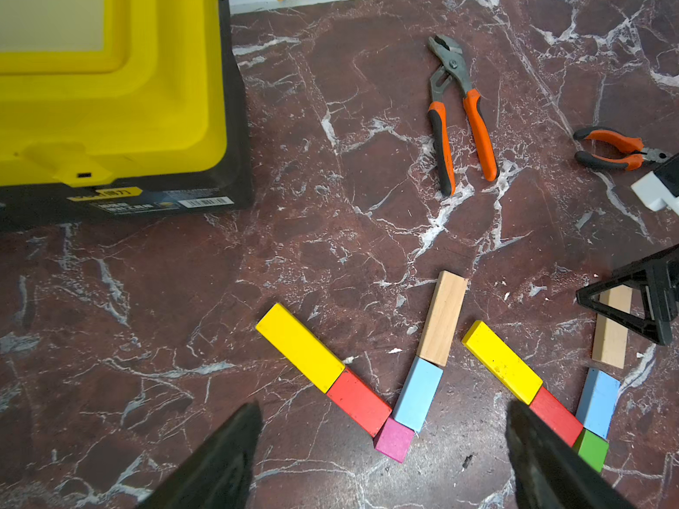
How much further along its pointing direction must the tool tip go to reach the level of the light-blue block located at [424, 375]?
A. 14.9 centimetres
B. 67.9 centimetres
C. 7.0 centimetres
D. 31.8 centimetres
A. 14.9 centimetres
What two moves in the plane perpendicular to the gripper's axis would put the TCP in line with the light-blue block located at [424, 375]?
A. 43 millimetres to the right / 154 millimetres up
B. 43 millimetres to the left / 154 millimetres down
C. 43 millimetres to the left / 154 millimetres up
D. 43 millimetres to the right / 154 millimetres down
D. 43 millimetres to the right / 154 millimetres down
